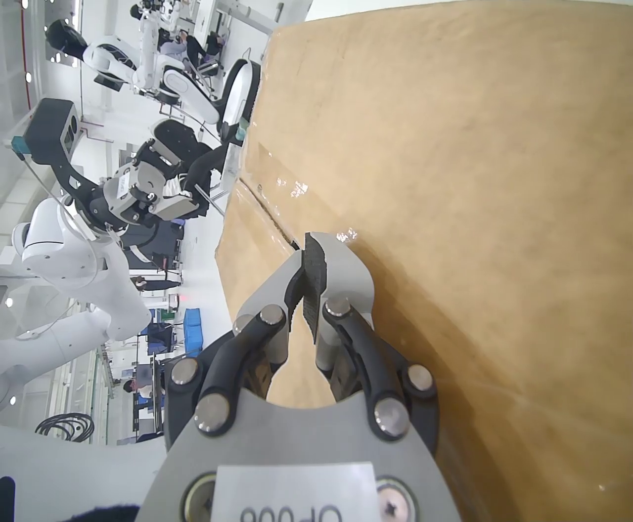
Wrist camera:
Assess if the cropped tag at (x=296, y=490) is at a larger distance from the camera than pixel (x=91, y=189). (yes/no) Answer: no
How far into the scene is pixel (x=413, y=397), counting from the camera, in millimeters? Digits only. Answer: 64
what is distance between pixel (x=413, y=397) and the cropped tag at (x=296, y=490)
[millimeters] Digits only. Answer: 38
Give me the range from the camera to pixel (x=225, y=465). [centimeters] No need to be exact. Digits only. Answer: 5
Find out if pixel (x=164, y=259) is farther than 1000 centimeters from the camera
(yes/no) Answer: no
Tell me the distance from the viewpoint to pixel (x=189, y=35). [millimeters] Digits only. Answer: 2841
